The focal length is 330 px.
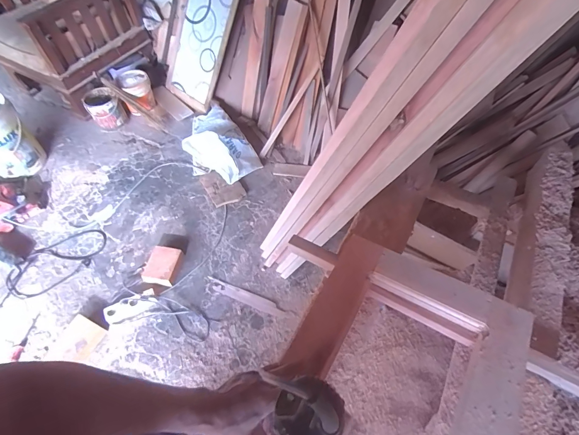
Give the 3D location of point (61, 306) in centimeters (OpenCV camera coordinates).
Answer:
(-97.2, 38.1, 140.4)

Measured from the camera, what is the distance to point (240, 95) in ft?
6.678

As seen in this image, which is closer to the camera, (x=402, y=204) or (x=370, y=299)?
(x=370, y=299)

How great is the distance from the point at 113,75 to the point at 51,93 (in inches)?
15.82

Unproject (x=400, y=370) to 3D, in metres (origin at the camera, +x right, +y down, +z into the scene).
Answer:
(0.363, 0.501, 1.084)

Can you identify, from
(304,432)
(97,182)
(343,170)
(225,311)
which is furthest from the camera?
(97,182)

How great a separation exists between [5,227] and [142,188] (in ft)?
2.043

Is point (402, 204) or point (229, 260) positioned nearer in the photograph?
point (402, 204)

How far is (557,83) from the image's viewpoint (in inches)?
51.09

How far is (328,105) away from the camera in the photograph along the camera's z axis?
1.813m

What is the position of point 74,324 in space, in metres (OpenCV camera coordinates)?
(-0.874, 0.434, 1.341)

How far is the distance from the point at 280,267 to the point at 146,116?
1.281m

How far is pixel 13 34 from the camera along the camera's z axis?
5.674ft

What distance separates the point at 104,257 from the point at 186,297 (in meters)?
0.454

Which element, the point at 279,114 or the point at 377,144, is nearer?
the point at 377,144

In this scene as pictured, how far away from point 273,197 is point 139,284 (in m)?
0.752

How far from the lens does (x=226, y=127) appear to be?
1.848 m

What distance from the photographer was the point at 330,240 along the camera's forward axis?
1.021m

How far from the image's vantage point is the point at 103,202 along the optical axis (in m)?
1.710

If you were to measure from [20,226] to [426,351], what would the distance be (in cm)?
184.2

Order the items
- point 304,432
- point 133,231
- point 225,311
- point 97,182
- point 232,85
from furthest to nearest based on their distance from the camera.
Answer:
1. point 232,85
2. point 97,182
3. point 133,231
4. point 225,311
5. point 304,432

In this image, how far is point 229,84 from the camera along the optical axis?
6.688 feet

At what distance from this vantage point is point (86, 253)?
5.070ft
